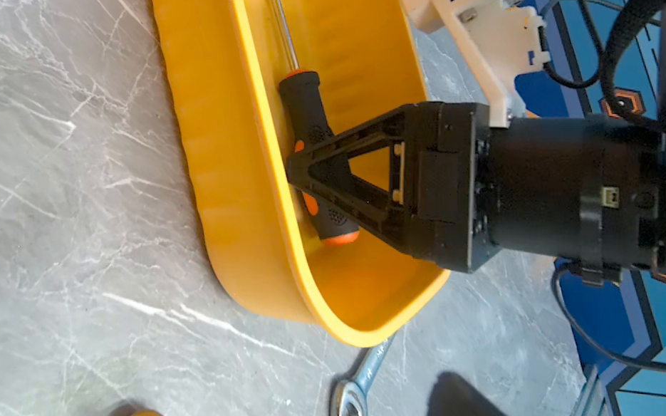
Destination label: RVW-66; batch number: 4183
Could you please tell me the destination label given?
RVW-66
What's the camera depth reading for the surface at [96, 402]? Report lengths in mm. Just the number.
180
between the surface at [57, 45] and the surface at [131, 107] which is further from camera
surface at [131, 107]
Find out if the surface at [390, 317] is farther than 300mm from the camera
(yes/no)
No.
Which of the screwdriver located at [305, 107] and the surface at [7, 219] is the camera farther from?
screwdriver located at [305, 107]
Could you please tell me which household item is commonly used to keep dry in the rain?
An umbrella
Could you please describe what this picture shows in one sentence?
A black robotic gripper reaches into a yellow bin around the black and orange handle of a screwdriver, on a grey marble-patterned surface with a wrench nearby.
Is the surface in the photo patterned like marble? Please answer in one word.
Yes
